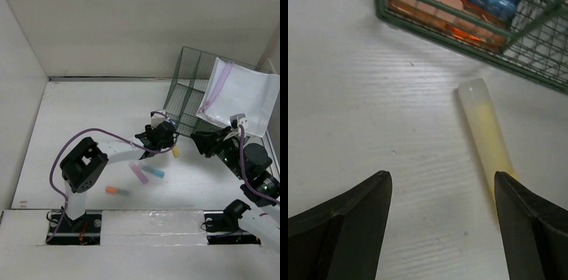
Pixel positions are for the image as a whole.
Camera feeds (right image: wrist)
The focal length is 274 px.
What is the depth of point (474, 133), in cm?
20.6
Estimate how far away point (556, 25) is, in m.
0.22
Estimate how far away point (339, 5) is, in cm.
18.0
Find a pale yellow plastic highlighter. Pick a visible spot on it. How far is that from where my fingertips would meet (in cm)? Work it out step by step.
Where the fingertips would meet: at (442, 176), depth ≈ 14.9 cm
Pale yellow plastic highlighter: at (486, 132), depth ≈ 20.7 cm
Ahead = object depth - fingertip depth = 20.7 - 14.9 = 5.8 cm
Right of the fingertips ≈ 3.1 cm
Down from the fingertips ≈ -2.7 cm
Total distance = sqrt(ahead^2 + right^2 + down^2) = sqrt(5.8^2 + 3.1^2 + (-2.7)^2) = 7.1 cm
